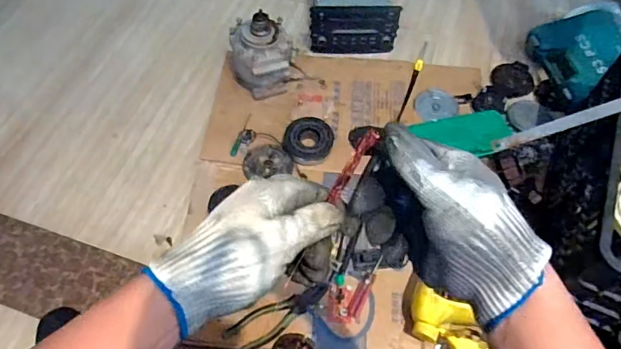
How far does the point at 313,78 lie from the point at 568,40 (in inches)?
24.06

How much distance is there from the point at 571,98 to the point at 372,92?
1.456ft

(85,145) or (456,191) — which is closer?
(456,191)

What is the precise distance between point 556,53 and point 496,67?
0.14m

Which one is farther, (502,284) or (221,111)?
(221,111)

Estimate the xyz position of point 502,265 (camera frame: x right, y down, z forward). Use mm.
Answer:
(117, 56, 286)

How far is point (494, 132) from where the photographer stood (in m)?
0.99

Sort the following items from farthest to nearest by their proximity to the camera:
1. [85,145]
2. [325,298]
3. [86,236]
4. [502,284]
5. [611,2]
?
[611,2]
[85,145]
[86,236]
[325,298]
[502,284]

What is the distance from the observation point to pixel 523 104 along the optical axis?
1.08 m

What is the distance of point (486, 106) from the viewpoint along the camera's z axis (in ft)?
3.53

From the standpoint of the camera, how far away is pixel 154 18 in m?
1.27

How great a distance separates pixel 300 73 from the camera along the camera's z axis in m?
1.14

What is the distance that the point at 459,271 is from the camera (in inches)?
11.96

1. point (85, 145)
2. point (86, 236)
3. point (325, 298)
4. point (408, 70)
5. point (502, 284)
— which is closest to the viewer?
point (502, 284)

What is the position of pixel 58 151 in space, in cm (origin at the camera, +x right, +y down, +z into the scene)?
(-55.0, -5.1, 102.2)

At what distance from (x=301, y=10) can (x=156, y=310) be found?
113.2 centimetres

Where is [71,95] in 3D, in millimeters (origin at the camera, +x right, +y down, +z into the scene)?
(-581, -193, 1141)

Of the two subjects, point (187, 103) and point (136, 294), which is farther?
point (187, 103)

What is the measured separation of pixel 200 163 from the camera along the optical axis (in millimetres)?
1018

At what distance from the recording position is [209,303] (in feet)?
0.98

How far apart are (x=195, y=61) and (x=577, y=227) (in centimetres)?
92.9

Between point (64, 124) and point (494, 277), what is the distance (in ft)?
3.45

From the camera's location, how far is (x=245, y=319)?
0.81 meters
